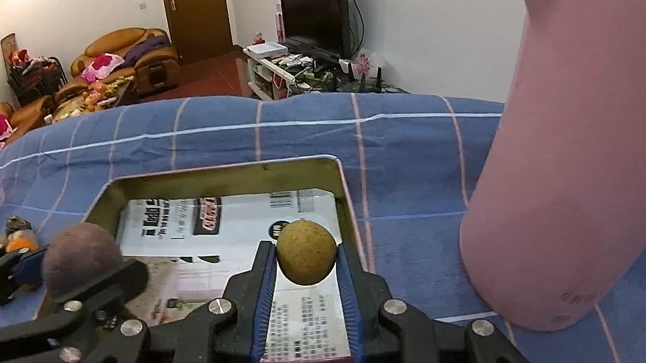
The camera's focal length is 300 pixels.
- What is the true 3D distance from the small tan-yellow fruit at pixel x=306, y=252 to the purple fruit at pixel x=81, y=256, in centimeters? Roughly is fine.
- 10 cm
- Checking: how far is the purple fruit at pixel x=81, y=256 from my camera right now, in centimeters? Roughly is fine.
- 10 cm
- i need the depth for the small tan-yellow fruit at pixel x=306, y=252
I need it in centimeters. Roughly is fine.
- 11 cm
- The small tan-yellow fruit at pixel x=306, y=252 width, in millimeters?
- 25 mm
